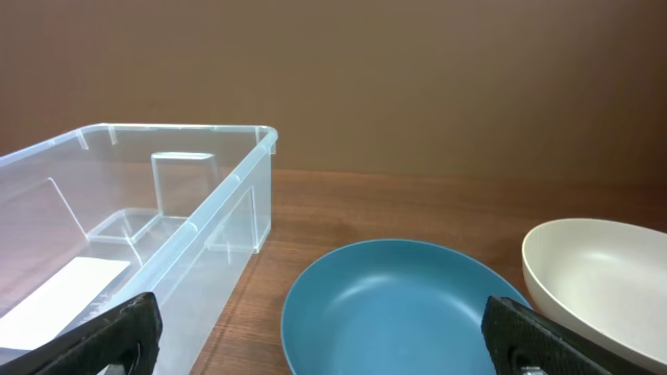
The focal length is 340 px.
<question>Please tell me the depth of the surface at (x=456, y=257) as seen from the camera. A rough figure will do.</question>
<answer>34 centimetres</answer>
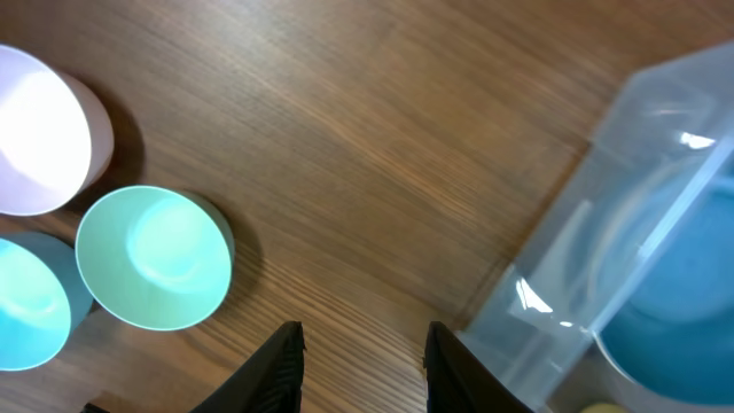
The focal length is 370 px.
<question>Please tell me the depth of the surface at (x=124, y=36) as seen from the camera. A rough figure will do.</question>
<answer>29 centimetres</answer>
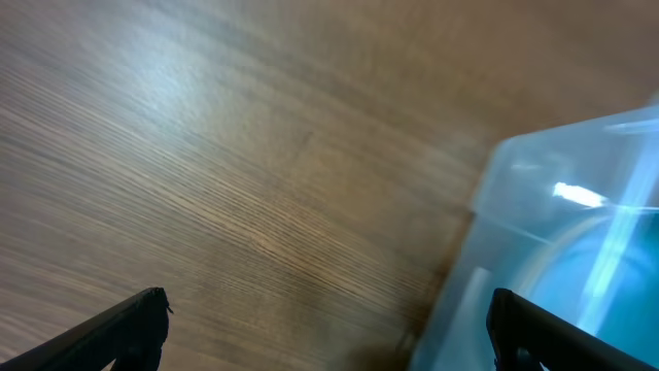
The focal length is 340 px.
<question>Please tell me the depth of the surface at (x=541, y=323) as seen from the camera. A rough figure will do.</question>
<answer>7 centimetres</answer>
